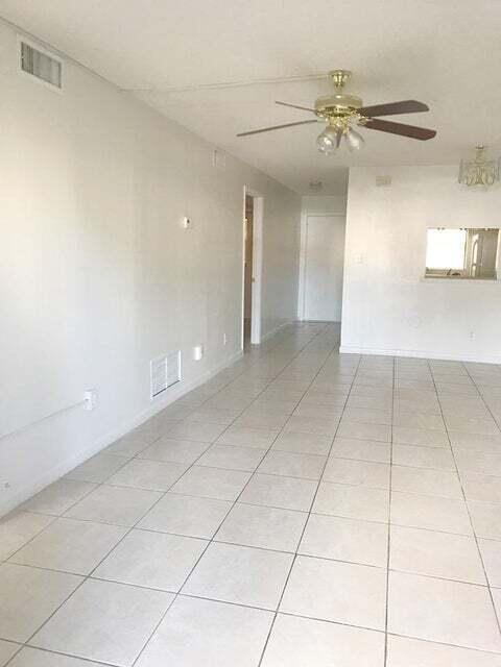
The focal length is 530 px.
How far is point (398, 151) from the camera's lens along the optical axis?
5508 mm

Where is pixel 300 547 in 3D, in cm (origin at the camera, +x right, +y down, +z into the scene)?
(22, 96, 238)

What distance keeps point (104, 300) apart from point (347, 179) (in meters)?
4.95

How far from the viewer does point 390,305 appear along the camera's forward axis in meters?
6.70

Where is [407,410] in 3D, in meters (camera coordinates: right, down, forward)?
(1.32, 0.65, 4.45)

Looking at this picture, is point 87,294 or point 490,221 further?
point 490,221

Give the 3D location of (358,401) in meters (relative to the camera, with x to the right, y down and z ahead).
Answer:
(0.95, 0.60, 4.67)

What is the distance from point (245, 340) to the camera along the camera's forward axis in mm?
7645

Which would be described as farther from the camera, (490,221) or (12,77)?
(490,221)

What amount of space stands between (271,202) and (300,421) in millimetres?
4254

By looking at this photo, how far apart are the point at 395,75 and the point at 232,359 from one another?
3.72 m

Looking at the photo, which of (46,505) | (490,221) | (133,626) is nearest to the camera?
(133,626)

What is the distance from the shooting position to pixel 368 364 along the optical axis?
20.5 feet

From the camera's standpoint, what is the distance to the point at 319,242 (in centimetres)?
950

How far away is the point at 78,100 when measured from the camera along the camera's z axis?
3.06 m

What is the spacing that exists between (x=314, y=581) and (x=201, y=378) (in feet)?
10.7

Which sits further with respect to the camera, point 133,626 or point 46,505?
point 46,505

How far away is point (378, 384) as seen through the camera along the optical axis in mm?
5312

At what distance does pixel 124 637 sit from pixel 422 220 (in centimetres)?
579

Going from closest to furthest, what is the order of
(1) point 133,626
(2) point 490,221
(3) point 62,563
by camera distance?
1. (1) point 133,626
2. (3) point 62,563
3. (2) point 490,221

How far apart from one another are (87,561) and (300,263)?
7.87 m

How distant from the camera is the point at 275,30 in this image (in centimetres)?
257

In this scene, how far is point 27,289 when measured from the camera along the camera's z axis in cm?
270
